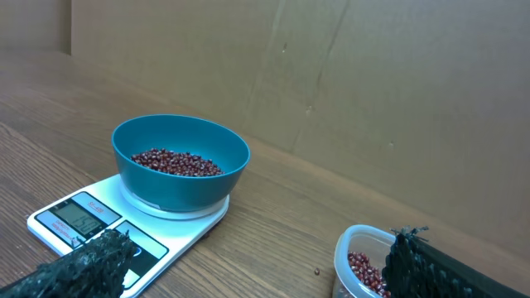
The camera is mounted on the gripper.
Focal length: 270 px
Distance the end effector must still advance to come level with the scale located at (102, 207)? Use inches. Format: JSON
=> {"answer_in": 7.2}
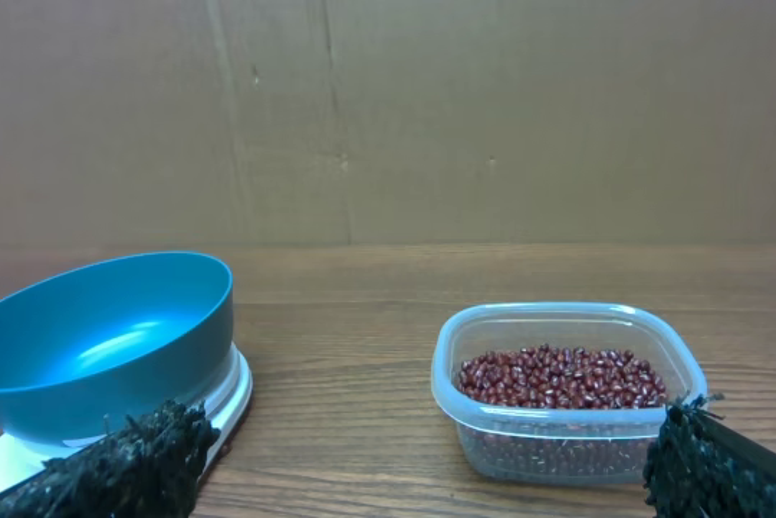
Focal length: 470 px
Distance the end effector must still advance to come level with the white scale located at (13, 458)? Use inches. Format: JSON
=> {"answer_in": 5.8}
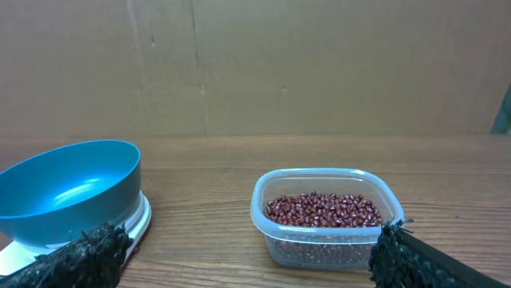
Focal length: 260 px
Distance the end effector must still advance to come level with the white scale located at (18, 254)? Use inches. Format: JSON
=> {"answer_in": 5.8}
